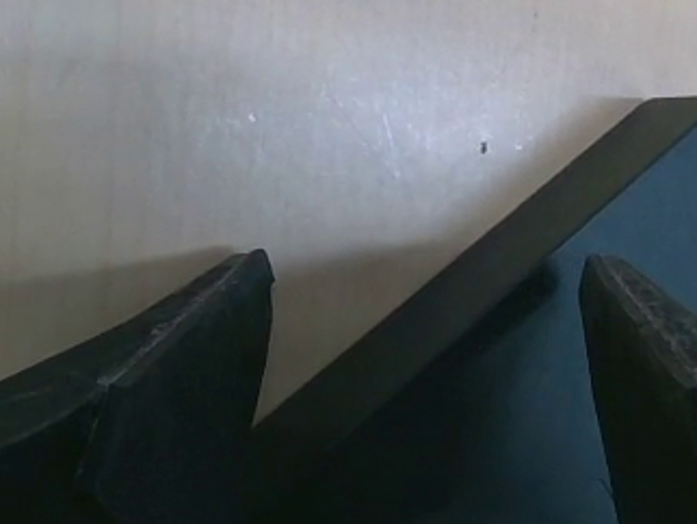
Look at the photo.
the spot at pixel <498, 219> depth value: 175 mm.
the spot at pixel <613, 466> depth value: 117 mm.
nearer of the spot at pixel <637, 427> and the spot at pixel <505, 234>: The spot at pixel <637, 427>.
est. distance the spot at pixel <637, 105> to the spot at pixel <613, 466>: 99 mm.
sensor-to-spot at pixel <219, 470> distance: 122 mm.
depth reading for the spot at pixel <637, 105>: 186 mm.
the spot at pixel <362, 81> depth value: 160 mm.
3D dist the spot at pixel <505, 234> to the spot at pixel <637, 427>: 73 mm.
